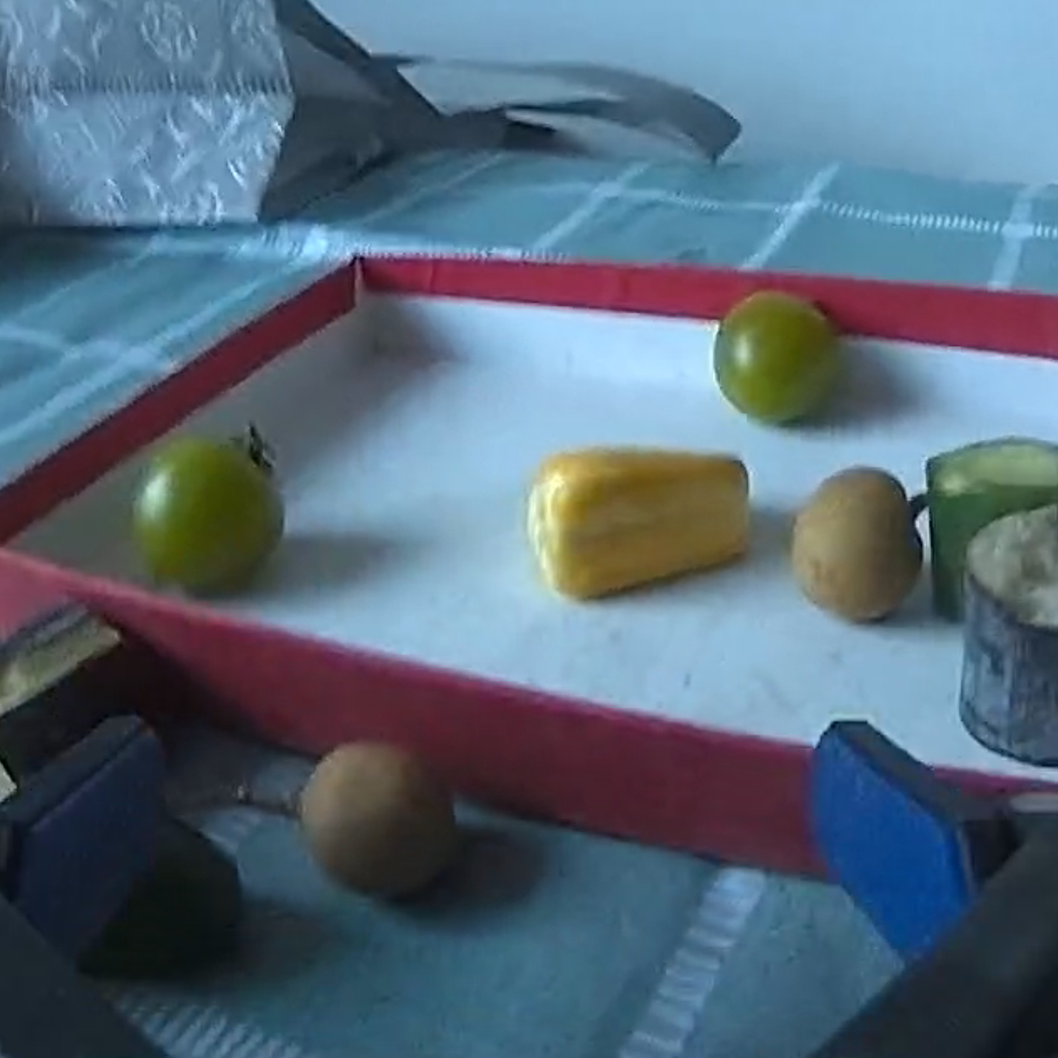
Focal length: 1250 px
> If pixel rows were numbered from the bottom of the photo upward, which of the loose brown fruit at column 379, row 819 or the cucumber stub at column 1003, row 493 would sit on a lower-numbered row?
the loose brown fruit
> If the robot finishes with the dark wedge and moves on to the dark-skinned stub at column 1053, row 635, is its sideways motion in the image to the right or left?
right
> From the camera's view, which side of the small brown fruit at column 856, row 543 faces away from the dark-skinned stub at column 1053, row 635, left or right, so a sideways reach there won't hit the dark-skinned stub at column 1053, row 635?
left
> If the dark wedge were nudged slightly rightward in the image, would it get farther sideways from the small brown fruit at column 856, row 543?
no
